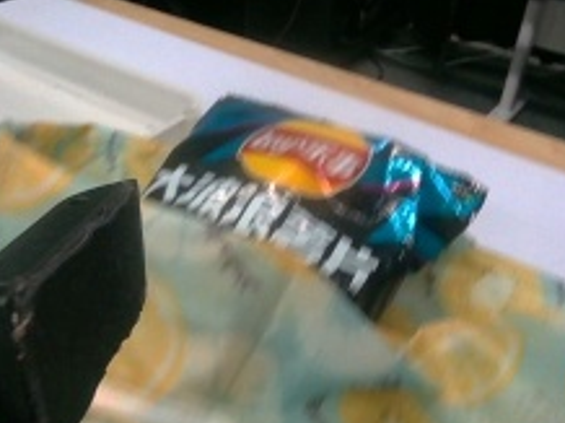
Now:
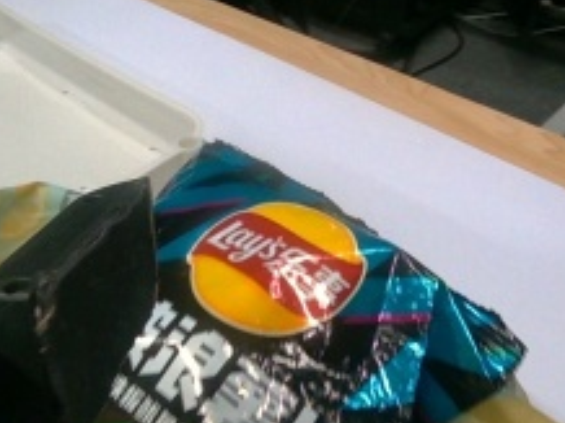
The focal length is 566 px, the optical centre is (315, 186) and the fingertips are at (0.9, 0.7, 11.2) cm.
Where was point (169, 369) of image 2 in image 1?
[244, 215]
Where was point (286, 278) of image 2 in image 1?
[315, 162]
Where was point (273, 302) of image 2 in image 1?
[308, 175]
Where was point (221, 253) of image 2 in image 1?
[264, 149]
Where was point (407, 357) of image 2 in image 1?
[406, 207]
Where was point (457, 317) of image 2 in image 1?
[438, 180]
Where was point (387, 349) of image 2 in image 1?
[392, 202]
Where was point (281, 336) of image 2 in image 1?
[318, 194]
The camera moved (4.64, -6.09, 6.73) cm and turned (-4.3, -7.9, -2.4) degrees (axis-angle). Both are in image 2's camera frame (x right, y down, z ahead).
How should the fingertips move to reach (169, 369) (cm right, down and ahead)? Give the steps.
In image 1: (244, 215)
Lens distortion: small
With the camera's turn undone = (244, 215) rotated by (4.3, 7.9, 2.4) degrees = (322, 171)
Parallax in y = 171 - 369 = -198 px
Pixels from centre = 171 - 186 = -15 px
Depth = (focal length * move down - pixels from centre * move ahead) / parallax = (566 * (-6.09) - (-15) * 6.73) / (-198) = (-3446.94 - (-100.95)) / (-198) = -3345.99 / (-198) = 16.9 cm
Right of the camera = (x - centre x) * depth / focal length = (169 - 315) * 16.9 / 566 = -4.4 cm
Down from the camera = (y - centre y) * depth / focal length = (369 - 186) * 16.9 / 566 = 5.5 cm
From the fingertips = (right, down, depth) - fingertips = (-4.4, 5.5, 16.9) - (0.9, 0.7, 11.2) = (-5.3, 4.8, 5.7) cm
Between the fingers? no
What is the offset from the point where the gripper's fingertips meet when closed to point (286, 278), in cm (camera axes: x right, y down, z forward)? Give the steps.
In image 1: (315, 162)
Lens distortion: small
With the camera's turn undone = (315, 162) rotated by (4.3, 7.9, 2.4) degrees = (396, 120)
Parallax in y = 120 - 278 = -158 px
Pixels from centre = 120 - 186 = -66 px
Depth = (focal length * move down - pixels from centre * move ahead) / parallax = (566 * (-6.09) - (-66) * 6.73) / (-158) = (-3446.94 - (-444.18)) / (-158) = -3002.76 / (-158) = 19.0 cm
Right of the camera = (x - centre x) * depth / focal length = (286 - 315) * 19.0 / 566 = -1.0 cm
Down from the camera = (y - centre y) * depth / focal length = (278 - 186) * 19.0 / 566 = 3.1 cm
From the fingertips = (right, down, depth) - fingertips = (-1.0, 3.1, 19.0) - (0.9, 0.7, 11.2) = (-1.9, 2.4, 7.8) cm
Between the fingers? no
